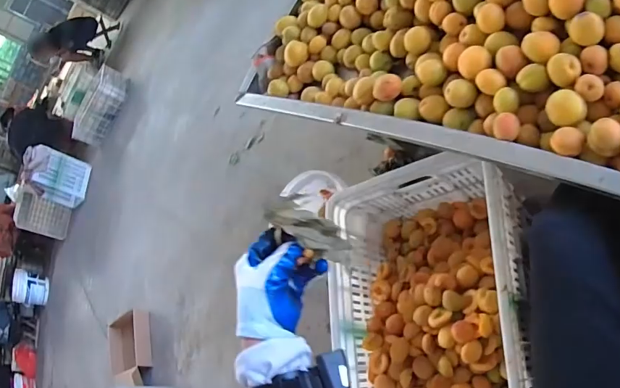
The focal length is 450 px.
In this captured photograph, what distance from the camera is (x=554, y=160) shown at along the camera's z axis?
0.428 meters

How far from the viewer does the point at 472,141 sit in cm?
51.0

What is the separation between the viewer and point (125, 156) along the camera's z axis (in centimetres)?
257.3

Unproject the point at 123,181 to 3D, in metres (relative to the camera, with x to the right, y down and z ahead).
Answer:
(-1.141, -0.105, 2.511)

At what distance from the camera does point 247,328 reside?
1.471 ft

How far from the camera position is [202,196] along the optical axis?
5.882 ft

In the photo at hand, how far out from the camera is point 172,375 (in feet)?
5.346

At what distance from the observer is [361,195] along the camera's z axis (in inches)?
35.44

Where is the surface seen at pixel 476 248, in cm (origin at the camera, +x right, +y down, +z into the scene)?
(31.0, 10.2, 78.8)

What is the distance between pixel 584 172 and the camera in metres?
0.405

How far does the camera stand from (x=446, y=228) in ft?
2.932

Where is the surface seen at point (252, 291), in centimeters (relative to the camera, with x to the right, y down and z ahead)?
(-6.4, 10.0, 46.6)
